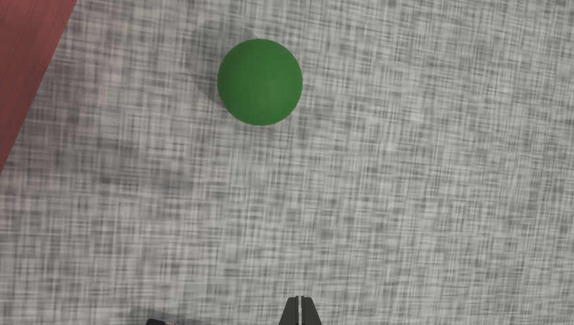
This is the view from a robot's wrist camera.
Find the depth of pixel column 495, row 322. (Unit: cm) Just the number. 24.6
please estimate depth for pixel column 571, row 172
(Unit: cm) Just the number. 24.9
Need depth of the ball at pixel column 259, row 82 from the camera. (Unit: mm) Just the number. 156
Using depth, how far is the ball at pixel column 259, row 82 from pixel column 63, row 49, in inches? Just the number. 3.7
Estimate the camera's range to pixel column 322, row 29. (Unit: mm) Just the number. 200
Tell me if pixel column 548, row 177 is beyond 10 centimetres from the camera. Yes
